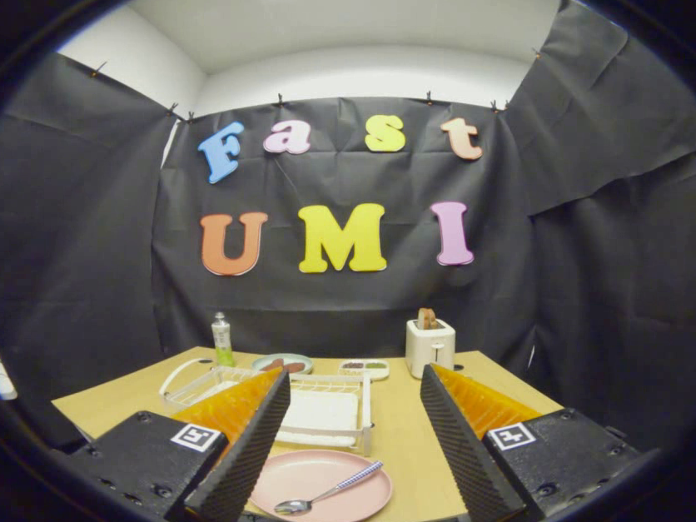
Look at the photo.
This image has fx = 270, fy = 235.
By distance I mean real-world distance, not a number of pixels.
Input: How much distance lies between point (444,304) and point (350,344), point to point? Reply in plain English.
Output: The 3D distance between point (444,304) and point (350,344) comes to 0.419 meters.
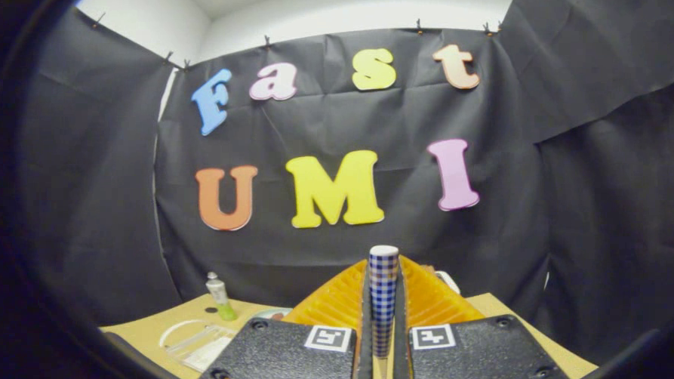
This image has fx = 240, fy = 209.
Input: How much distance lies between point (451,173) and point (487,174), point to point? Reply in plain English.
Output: The 3D distance between point (451,173) and point (487,174) comes to 0.155 meters.
